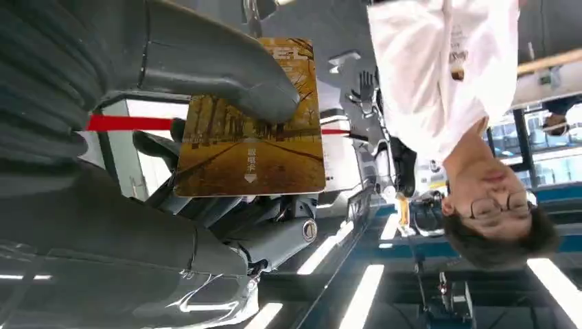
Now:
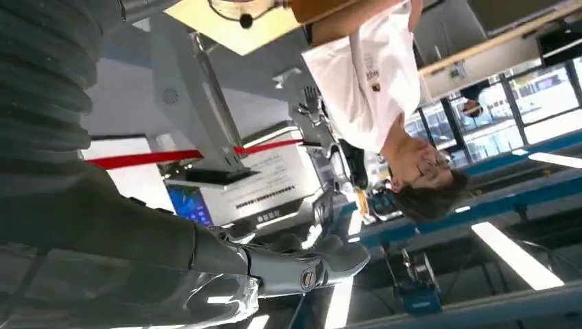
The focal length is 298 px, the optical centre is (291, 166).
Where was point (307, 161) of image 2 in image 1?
[351, 154]
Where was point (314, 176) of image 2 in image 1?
[356, 171]
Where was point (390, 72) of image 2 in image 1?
[482, 59]
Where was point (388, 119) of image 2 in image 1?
[464, 121]
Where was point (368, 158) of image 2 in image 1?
[420, 164]
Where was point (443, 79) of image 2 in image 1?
[529, 86]
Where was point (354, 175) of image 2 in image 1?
[400, 179]
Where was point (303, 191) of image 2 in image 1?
[341, 184]
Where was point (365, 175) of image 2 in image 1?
[413, 182]
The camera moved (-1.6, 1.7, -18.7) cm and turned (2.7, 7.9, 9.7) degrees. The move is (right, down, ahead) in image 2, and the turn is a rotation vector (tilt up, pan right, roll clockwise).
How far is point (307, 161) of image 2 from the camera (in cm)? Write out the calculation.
Same point in image 1: (351, 154)
Lens distortion: small
Without the rotation = (351, 154) rotated by (-2.7, -7.9, -9.7) degrees = (308, 162)
Shift in x = 308 - 307 = 1 px, too small to triangulate
Depth ≈ 607.6 cm
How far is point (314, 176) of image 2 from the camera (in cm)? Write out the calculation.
Same point in image 1: (356, 171)
Lens distortion: small
Without the rotation = (356, 171) rotated by (-2.7, -7.9, -9.7) degrees = (315, 177)
Shift in x = 315 - 314 = 1 px, too small to triangulate
Depth ≈ 606.5 cm
